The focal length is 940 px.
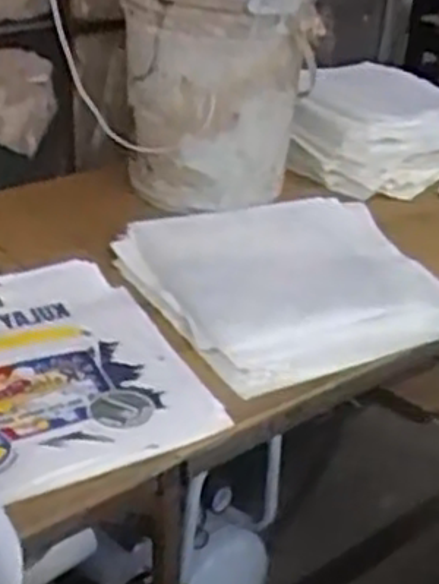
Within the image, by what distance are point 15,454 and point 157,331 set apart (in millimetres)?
294

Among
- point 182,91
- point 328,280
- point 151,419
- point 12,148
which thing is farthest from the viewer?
point 12,148

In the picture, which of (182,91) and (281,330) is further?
(182,91)

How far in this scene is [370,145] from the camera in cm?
172.5

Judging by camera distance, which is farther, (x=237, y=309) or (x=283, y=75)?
(x=283, y=75)

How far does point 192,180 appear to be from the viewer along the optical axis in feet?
5.092

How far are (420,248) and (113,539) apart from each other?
703 mm

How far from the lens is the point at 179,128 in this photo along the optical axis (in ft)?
5.020

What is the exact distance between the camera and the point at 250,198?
5.184 feet

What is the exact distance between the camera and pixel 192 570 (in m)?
1.522

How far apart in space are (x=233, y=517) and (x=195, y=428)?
2.128 feet

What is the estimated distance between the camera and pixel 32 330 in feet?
4.005

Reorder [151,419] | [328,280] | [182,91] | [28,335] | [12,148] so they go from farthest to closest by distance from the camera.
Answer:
[12,148] > [182,91] > [328,280] > [28,335] > [151,419]

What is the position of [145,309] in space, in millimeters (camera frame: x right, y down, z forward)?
(-101, 25, 1301)

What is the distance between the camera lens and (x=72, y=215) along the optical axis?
4.934 ft

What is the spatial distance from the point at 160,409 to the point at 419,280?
1.685 ft

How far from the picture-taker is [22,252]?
143.7 centimetres

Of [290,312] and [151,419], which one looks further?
[290,312]

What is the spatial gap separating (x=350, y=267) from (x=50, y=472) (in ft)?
1.936

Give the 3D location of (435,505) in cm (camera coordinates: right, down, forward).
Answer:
(46.3, 45.7, 196.5)

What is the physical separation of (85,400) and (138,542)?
52.2 centimetres

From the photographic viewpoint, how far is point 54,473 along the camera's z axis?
987 mm

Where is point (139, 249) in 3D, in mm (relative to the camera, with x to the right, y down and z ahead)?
(-116, -60, 1404)
